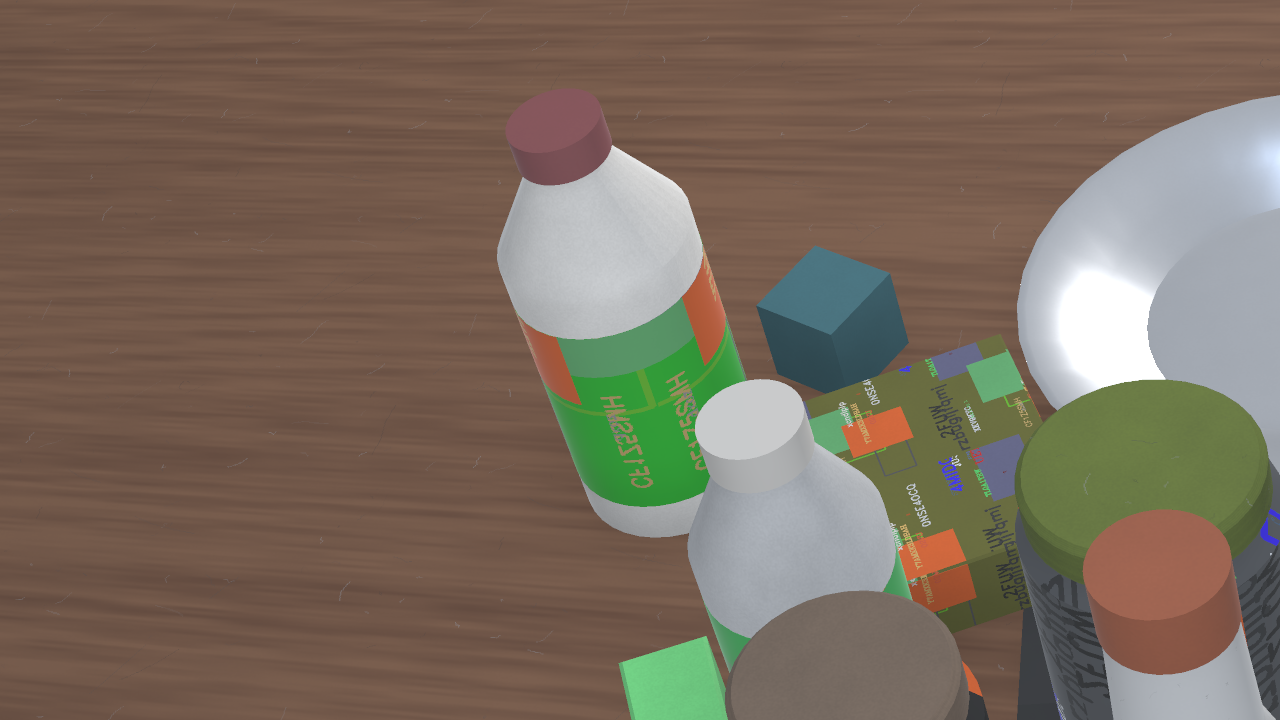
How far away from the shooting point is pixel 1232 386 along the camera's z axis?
37.37 inches

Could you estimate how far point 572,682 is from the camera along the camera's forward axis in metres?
0.94

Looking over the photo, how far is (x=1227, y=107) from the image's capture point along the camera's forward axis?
40.30 inches

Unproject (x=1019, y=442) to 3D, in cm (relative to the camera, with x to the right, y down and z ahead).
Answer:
(11.8, 2.6, 92.1)

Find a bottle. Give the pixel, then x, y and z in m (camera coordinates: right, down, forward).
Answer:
(615,312), at (-0.007, -0.015, 0.908)

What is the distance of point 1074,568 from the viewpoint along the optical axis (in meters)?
0.77

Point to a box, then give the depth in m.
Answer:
[943,472], 0.920 m

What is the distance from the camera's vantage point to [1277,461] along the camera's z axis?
0.91 meters

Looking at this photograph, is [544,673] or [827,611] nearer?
[827,611]

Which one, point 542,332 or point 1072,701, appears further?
point 542,332

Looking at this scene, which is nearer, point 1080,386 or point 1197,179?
point 1080,386

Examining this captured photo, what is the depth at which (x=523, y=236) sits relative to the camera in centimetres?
91.1

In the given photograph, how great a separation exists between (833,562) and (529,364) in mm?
276

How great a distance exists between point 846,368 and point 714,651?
0.375 ft

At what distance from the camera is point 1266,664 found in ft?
2.59

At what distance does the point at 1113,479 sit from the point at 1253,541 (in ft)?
0.13

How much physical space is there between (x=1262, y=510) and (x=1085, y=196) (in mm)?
263

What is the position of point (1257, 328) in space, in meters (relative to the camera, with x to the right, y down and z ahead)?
(0.201, -0.010, 0.965)

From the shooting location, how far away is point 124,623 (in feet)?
3.32
